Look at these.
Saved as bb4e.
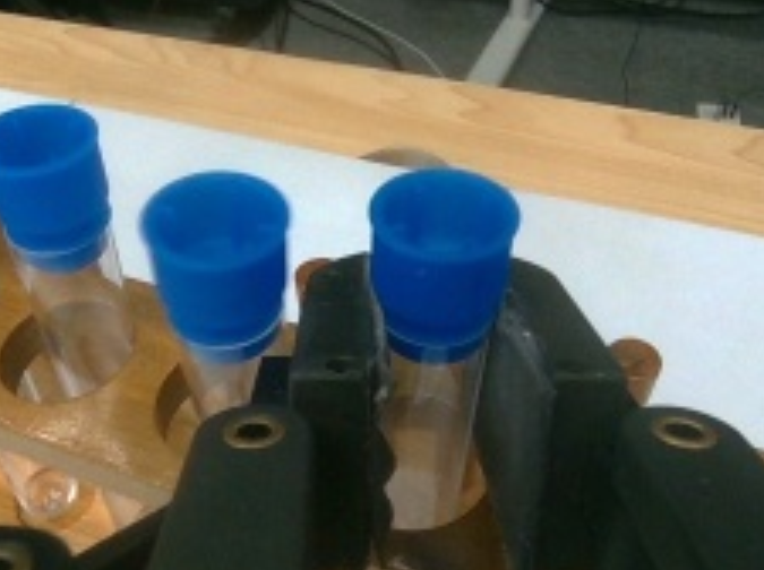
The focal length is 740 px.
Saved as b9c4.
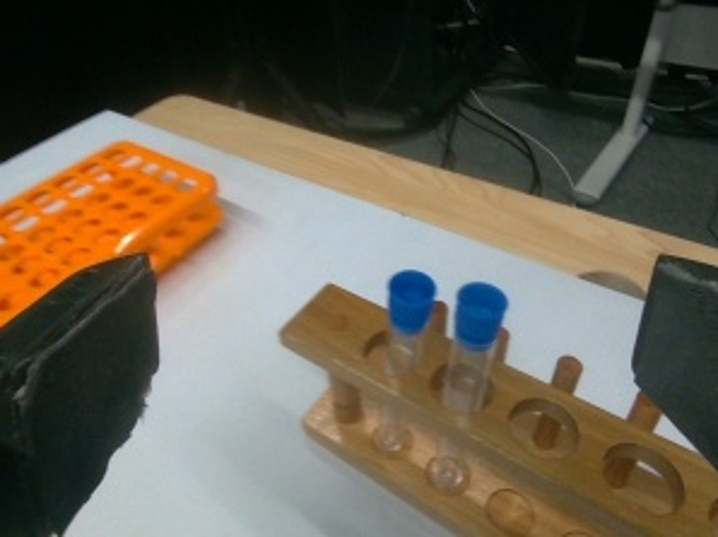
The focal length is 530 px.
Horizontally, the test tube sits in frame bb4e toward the left.
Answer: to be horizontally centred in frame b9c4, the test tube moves left.
